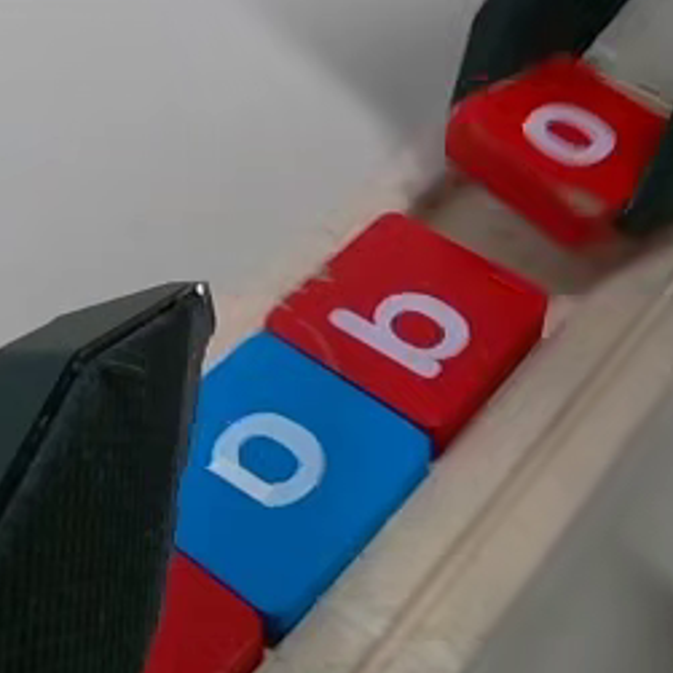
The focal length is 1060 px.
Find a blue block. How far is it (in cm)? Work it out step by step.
Position in the image: (301, 467)
Edge pixels: (195, 561), (350, 387)
Apparent size = √((350 - 195)² + (561 - 387)²) = 233 px
Actual size ≈ 3.1 cm
Depth = focal length × actual size / apparent size = 1060 × 3.1 / 233 = 14.1 cm
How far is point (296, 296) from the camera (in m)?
0.155
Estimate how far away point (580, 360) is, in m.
0.159
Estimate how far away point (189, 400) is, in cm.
9.7
